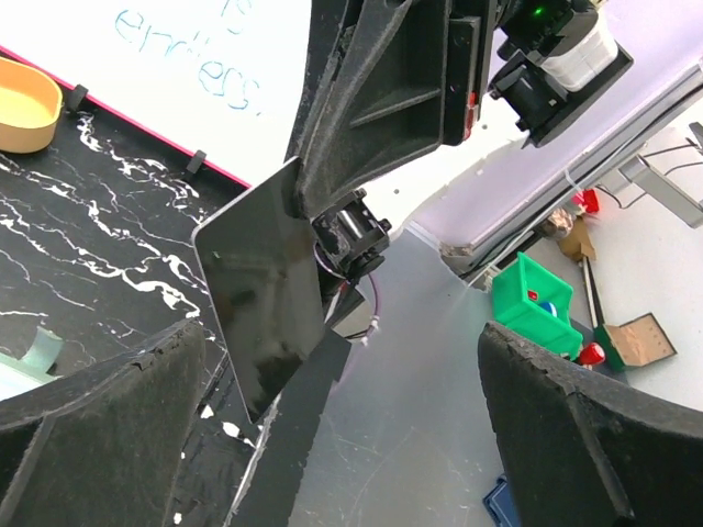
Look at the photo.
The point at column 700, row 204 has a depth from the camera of 0.744 m.
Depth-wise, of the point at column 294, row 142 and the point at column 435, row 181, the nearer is the point at column 294, row 142.
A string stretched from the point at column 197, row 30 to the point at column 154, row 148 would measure 0.157 m.
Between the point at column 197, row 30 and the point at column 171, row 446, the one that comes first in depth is the point at column 171, row 446.
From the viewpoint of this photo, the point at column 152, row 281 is 0.499 m away.
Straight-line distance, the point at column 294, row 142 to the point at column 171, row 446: 0.105 m.
